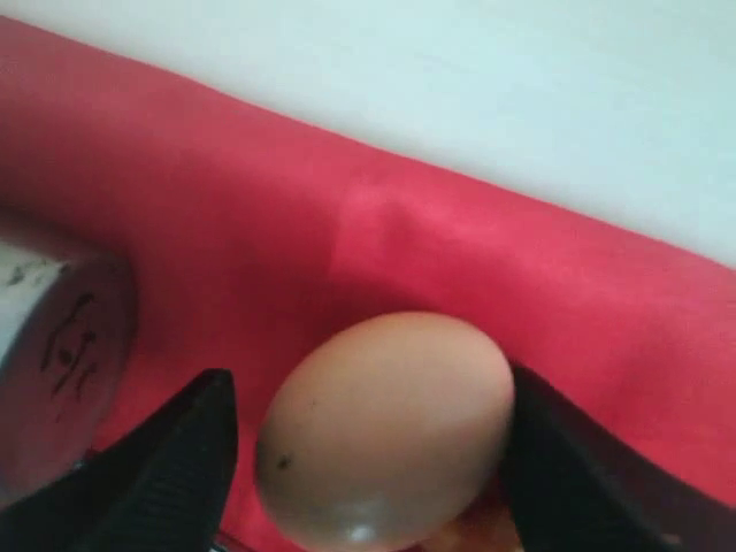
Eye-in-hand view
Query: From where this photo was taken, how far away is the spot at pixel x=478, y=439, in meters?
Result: 0.100
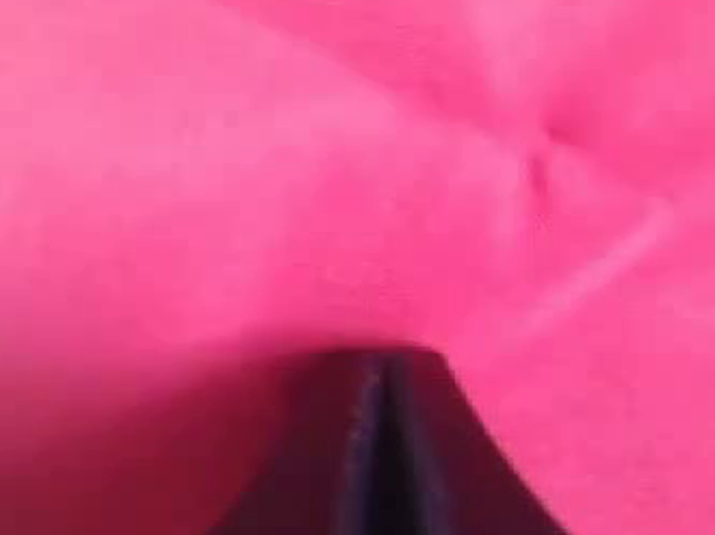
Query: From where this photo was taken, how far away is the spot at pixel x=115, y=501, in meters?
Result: 0.115
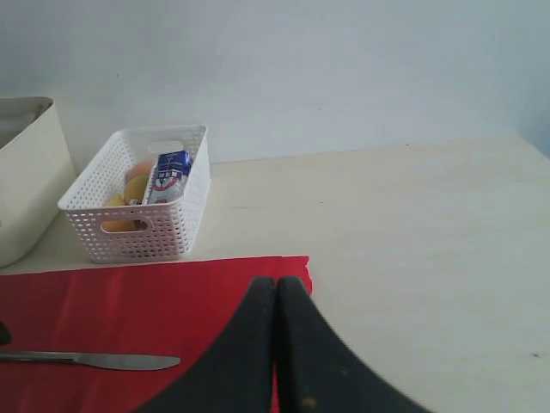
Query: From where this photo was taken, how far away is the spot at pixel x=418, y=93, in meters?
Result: 0.656
